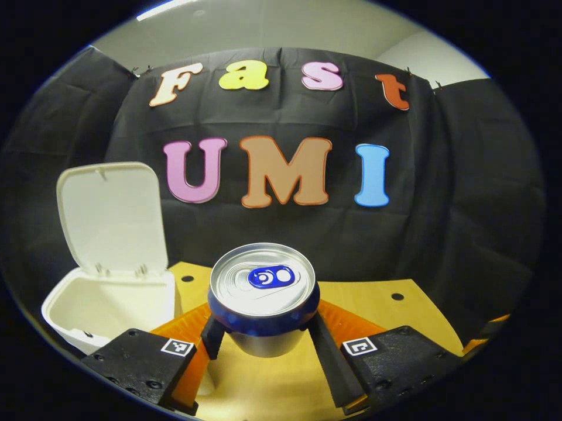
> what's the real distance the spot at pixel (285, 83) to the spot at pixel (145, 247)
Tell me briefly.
Just about 818 millimetres.
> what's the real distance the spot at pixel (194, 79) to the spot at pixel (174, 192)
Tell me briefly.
Just about 647 millimetres.
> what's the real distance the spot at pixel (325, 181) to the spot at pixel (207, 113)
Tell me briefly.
Just about 586 millimetres.
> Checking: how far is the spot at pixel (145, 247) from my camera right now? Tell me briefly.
218 millimetres, roughly.
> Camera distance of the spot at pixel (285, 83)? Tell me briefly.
Roughly 617 millimetres from the viewpoint.
